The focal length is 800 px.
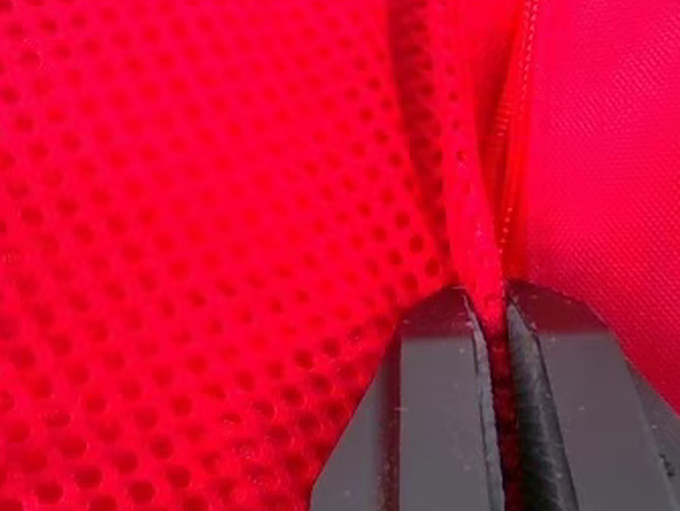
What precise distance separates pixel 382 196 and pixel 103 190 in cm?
3.5

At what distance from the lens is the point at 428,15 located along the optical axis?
0.118m

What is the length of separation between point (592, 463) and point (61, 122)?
0.233 ft

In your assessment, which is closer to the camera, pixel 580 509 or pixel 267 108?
pixel 580 509

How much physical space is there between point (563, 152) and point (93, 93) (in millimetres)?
59

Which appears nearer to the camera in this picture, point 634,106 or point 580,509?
point 580,509

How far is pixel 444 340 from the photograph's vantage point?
7.8 cm

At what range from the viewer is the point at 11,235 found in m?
0.090

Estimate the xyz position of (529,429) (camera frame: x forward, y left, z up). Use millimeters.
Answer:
(73, -18, -16)

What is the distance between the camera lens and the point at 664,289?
9.6cm

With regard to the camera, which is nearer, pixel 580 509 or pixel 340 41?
pixel 580 509

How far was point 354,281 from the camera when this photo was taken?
0.330 ft

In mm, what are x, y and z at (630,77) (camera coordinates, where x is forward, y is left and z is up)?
(98, -37, 23)

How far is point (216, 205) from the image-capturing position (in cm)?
9.9

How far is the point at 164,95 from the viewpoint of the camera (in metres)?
0.102

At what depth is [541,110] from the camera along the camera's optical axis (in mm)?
103

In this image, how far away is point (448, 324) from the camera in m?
0.083

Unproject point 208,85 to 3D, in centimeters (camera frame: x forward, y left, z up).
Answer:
(10.5, 1.7, 2.2)
